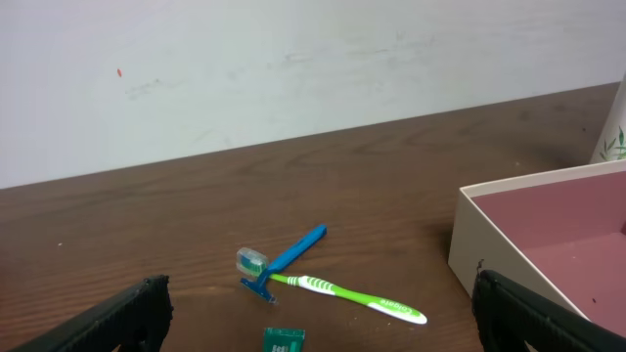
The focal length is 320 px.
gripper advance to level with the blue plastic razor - 0.20 m.
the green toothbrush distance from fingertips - 0.24 m.
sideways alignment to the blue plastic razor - Left: 0.02 m.
